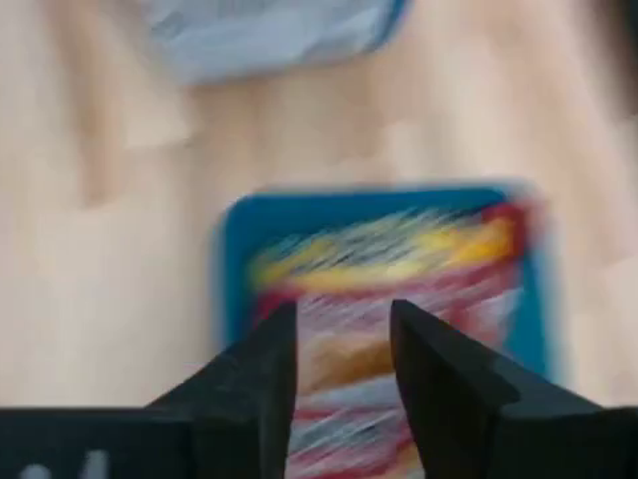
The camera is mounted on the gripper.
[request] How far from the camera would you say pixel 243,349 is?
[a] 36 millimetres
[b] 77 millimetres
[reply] b
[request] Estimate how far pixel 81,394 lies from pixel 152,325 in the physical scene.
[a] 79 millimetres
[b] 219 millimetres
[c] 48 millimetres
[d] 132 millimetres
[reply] c
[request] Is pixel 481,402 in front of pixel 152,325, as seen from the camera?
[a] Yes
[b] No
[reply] a
